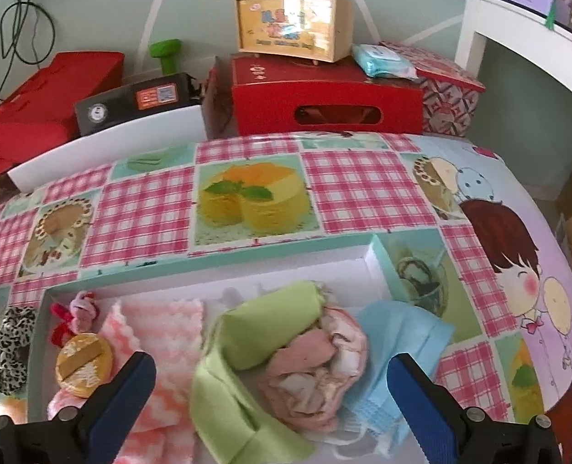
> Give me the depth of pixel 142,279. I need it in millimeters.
I'd say 199 millimeters.
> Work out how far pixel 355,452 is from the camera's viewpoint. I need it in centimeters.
Maybe 13.4 centimeters.
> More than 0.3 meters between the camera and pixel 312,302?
no
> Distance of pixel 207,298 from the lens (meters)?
The depth is 0.206 meters.
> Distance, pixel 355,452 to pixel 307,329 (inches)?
I'd say 3.6 inches.
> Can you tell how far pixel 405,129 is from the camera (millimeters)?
Around 451 millimeters.
